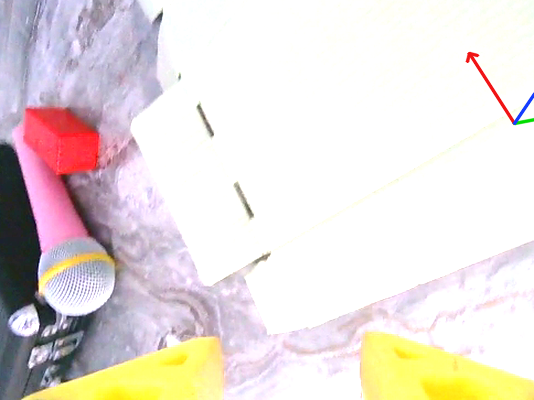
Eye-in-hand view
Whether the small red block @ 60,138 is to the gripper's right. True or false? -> false
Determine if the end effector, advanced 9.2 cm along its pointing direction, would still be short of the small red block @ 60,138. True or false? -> true
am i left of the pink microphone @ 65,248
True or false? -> false
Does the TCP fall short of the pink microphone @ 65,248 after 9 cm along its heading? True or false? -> true
